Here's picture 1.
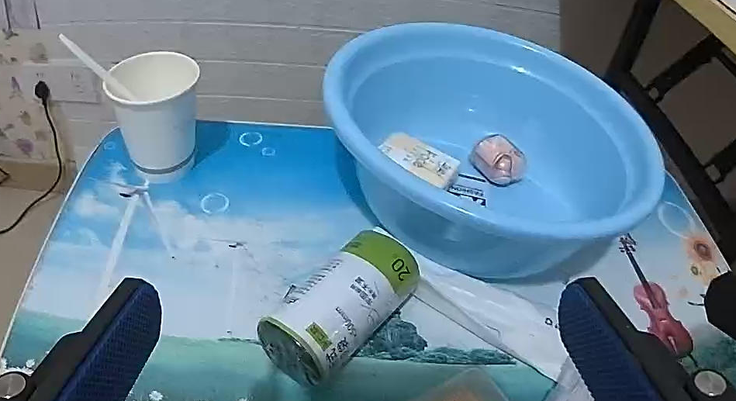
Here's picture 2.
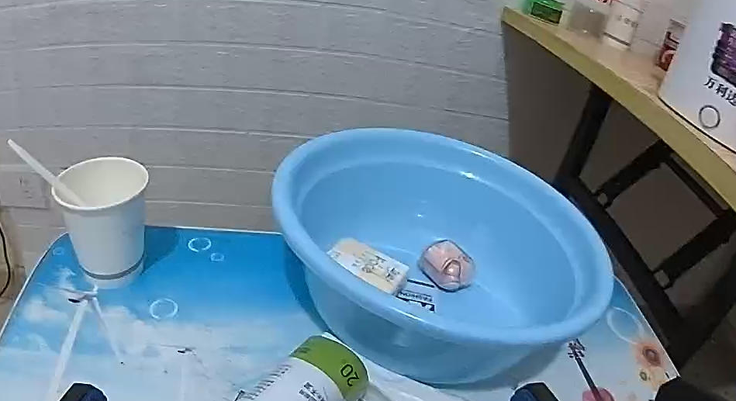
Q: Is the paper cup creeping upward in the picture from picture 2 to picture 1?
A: yes
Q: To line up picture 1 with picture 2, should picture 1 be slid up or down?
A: down
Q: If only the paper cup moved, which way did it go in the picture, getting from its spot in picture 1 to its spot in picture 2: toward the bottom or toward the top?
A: toward the bottom
